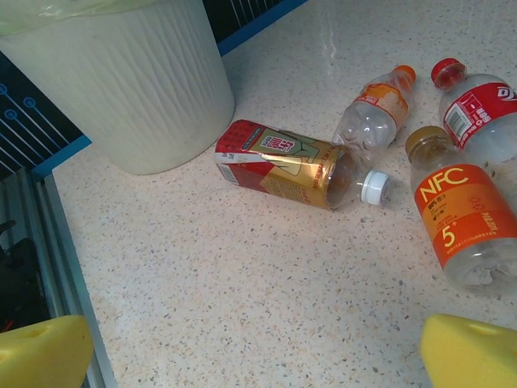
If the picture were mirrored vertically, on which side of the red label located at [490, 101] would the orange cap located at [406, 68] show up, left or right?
Left.
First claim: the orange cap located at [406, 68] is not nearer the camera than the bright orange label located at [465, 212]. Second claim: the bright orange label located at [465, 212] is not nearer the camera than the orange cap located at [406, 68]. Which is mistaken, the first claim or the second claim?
The second claim.
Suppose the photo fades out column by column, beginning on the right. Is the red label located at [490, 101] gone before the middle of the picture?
Yes.
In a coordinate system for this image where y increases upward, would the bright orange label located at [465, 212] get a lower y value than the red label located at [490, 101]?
Yes.
